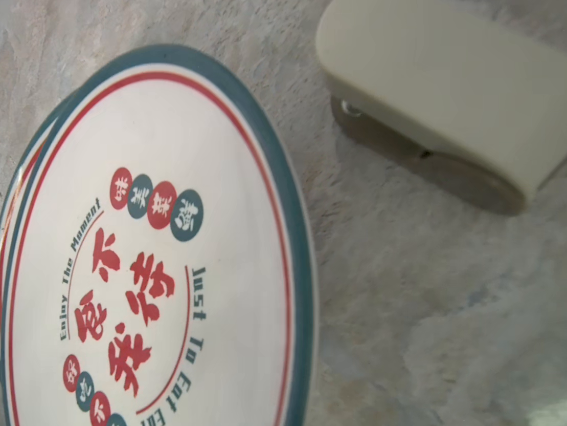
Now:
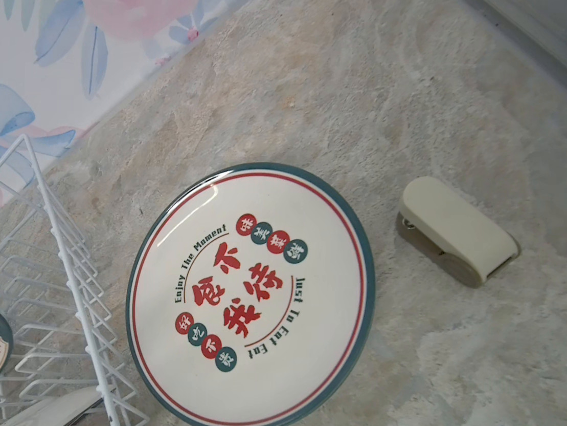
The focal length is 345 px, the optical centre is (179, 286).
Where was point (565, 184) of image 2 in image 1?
out of view
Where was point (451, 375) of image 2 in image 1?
[477, 400]
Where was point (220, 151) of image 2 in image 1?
[66, 68]
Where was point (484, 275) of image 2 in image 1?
[531, 186]
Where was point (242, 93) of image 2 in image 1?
out of view
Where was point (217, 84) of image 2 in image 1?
out of view
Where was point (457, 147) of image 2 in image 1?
out of view
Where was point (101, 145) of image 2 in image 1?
out of view
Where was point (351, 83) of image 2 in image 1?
out of view
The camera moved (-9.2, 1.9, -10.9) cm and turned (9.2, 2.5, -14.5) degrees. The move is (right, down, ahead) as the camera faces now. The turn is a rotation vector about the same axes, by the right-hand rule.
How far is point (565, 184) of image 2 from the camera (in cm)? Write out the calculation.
In image 1: out of view, so can't triangulate
Depth ≈ 20.3 cm
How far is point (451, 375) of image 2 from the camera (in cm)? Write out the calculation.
In image 1: (477, 400)
Lens distortion: small, but non-square pixels can throw off triangulation
Depth ≈ 20.6 cm
